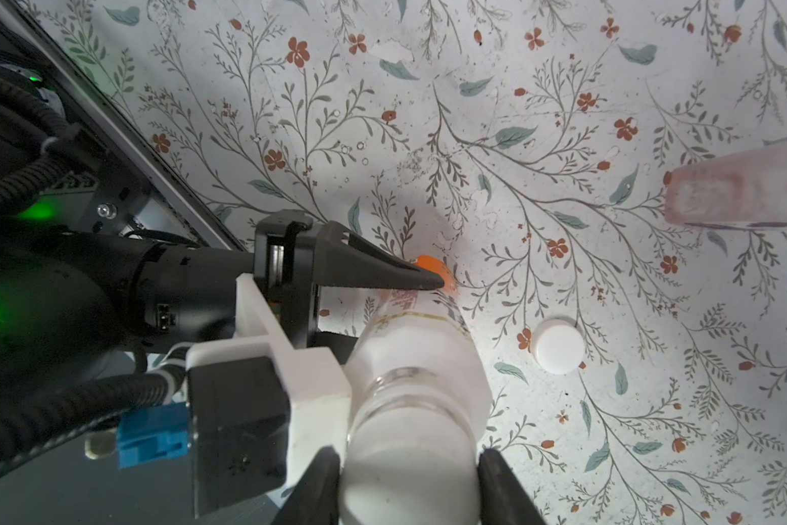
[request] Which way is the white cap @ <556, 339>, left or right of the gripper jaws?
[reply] Right.
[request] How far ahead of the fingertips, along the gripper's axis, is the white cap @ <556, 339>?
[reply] About 157 millimeters.
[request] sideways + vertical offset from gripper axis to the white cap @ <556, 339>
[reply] 114 millimeters to the right; 72 millimeters down.
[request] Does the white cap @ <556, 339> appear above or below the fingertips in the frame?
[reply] Above.
